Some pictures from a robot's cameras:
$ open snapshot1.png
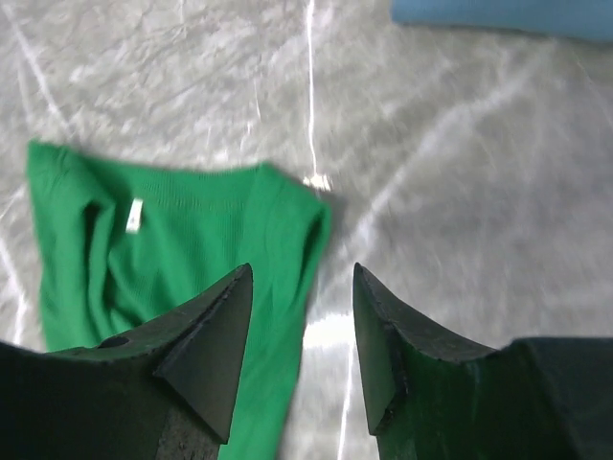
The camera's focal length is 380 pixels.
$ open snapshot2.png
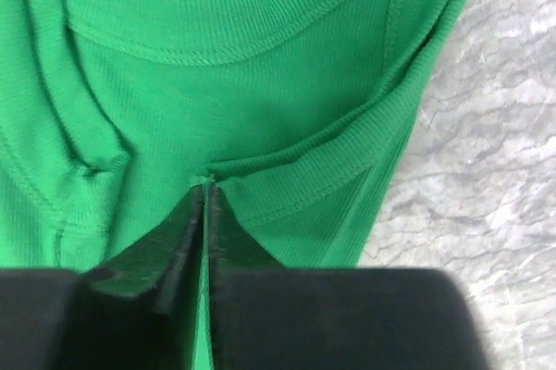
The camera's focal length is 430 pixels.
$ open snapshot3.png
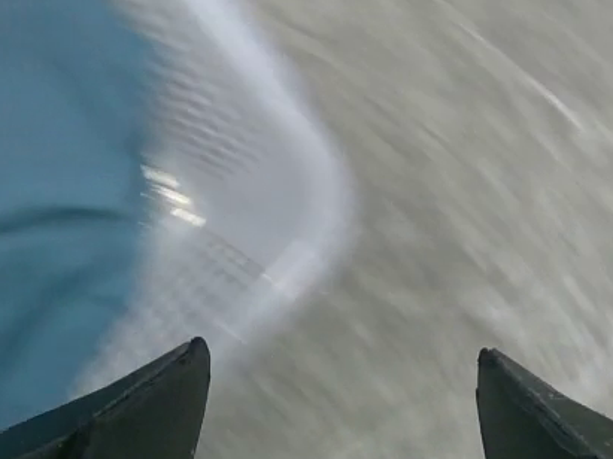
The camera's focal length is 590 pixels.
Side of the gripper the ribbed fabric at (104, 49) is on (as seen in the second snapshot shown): left
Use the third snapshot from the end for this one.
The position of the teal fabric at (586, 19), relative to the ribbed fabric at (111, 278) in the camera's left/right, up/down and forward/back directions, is 24.3 cm right, 11.6 cm up and 10.3 cm back.
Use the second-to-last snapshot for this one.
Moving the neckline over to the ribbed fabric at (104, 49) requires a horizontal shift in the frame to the left.
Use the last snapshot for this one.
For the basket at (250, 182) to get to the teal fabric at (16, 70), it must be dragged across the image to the left.
